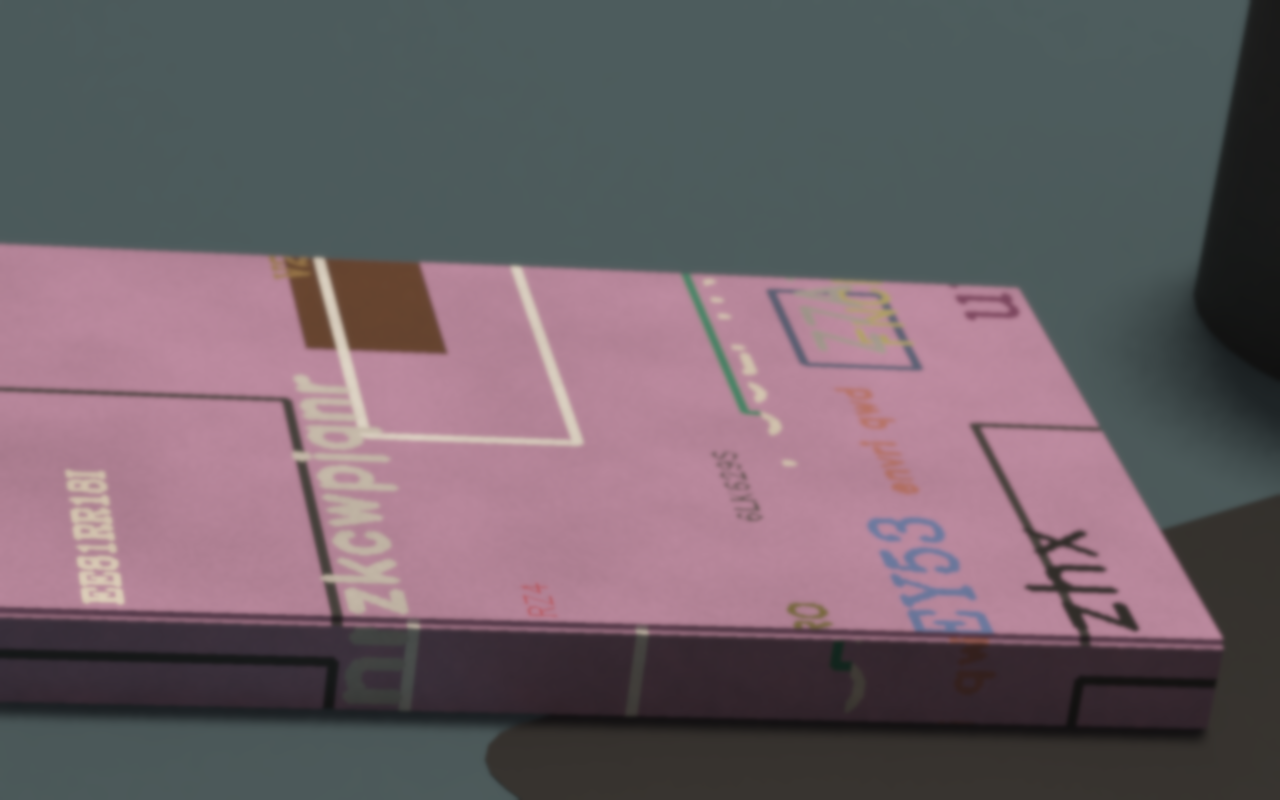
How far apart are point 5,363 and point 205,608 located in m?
0.077

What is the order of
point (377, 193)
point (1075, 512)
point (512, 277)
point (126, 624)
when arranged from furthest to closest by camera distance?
point (377, 193)
point (512, 277)
point (1075, 512)
point (126, 624)

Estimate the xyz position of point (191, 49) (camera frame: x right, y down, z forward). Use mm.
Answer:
(-81, -64, 829)

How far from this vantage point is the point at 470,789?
1.979 feet

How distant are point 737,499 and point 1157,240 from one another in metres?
0.170

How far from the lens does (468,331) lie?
70.0cm

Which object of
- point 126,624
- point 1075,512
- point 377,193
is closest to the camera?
point 126,624

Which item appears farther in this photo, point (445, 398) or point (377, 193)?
point (377, 193)

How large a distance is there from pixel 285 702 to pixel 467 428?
68 millimetres

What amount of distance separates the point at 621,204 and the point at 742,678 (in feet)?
0.585

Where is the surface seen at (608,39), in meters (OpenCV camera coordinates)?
(-0.006, -0.068, 0.860)

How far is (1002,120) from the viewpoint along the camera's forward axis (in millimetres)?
848

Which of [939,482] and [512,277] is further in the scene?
[512,277]

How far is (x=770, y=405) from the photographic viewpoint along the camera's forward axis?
2.262 ft

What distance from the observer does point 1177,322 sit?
0.773m

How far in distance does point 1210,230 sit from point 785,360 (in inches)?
4.05

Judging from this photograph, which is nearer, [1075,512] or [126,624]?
[126,624]

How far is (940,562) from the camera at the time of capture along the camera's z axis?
0.649m

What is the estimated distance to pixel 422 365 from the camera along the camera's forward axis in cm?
68.7

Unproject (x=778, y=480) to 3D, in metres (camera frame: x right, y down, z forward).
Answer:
(0.020, 0.012, 0.666)

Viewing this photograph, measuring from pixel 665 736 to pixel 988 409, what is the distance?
10.1 centimetres

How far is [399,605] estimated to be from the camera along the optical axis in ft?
2.025

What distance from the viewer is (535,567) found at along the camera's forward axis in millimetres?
632
